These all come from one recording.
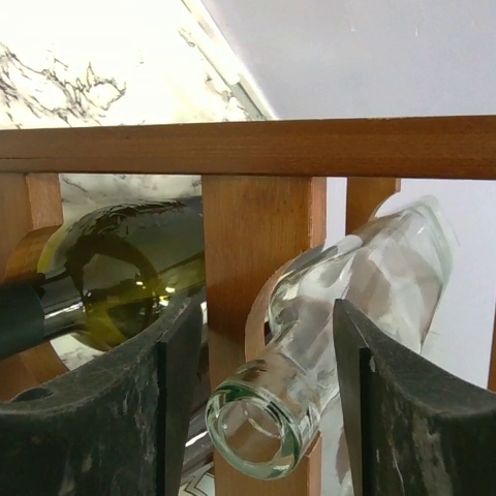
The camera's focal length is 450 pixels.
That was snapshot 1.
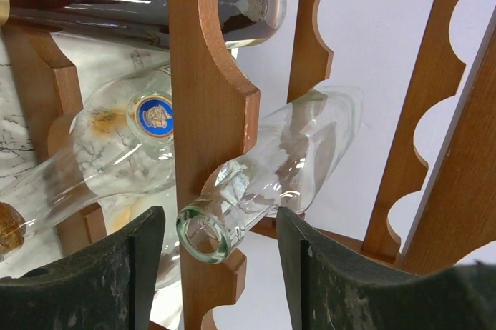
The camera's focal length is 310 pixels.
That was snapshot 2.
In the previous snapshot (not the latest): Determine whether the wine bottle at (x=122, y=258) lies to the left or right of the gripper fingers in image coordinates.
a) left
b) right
a) left
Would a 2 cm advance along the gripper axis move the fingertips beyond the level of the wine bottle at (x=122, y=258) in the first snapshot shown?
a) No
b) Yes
a) No
